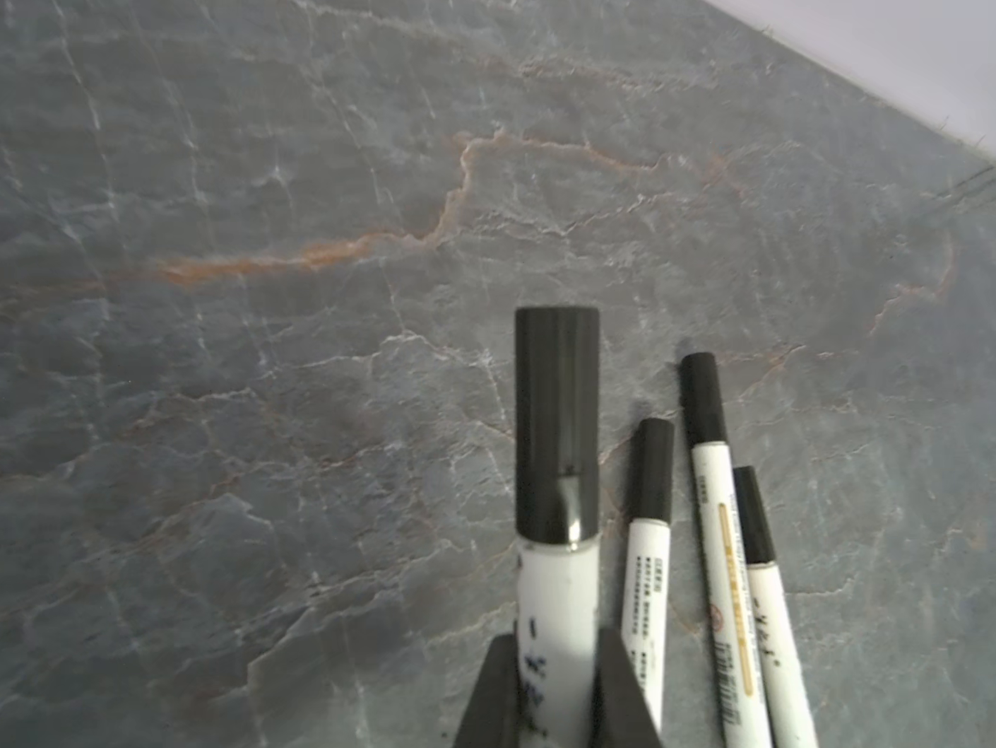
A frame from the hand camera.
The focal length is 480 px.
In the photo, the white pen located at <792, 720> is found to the right of the gripper.
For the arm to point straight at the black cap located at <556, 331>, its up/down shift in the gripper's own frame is 63 millimeters up.
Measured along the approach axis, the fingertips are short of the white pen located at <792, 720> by 41 millimeters.
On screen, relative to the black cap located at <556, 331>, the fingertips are lower.
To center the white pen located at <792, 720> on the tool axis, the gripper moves 90 millimeters right and 87 millimeters down.
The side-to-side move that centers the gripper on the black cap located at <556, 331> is 3 millimeters right.
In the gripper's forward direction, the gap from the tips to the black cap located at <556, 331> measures 6 millimeters.
